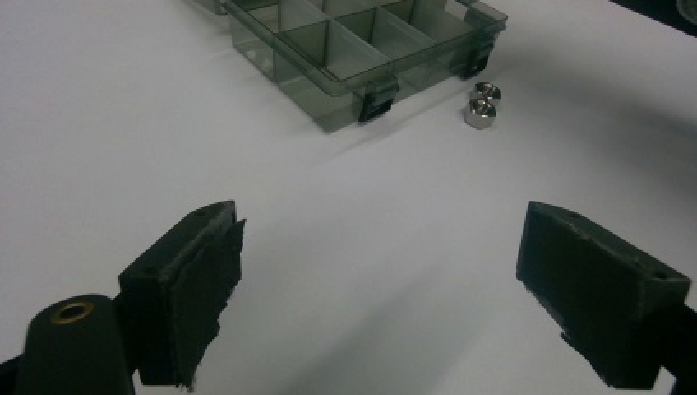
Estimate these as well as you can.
<question>Estimate the distance between the camera and the spot at (x=526, y=297). Answer in inches.</question>
<answer>around 7.6 in</answer>
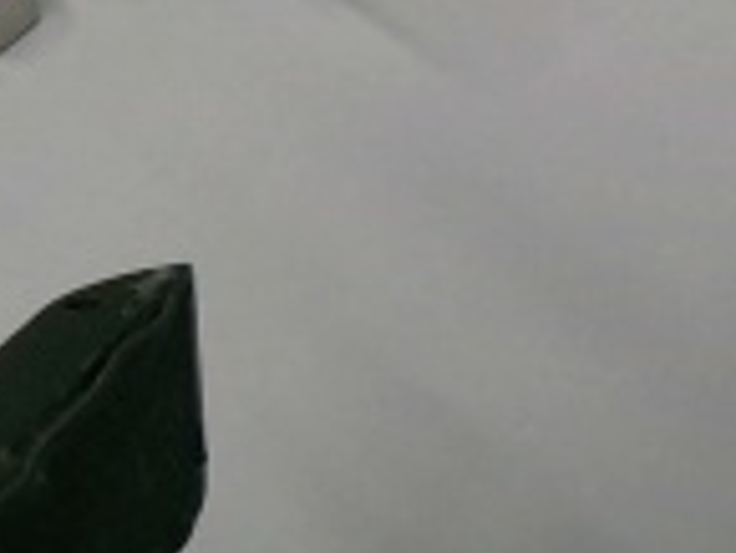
<question>Estimate the distance between the camera and the spot at (x=58, y=68). Answer in inches.</question>
<answer>around 8.6 in</answer>
